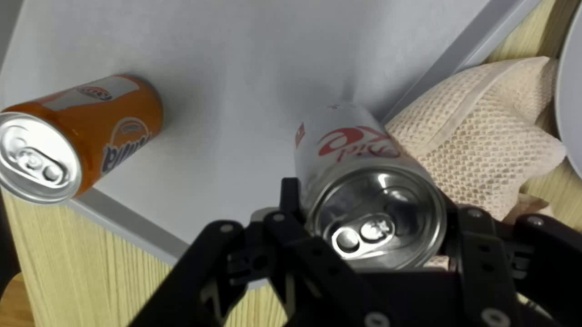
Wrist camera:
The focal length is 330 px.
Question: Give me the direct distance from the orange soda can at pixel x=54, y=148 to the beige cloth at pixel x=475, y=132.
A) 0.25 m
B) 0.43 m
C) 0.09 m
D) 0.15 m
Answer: A)

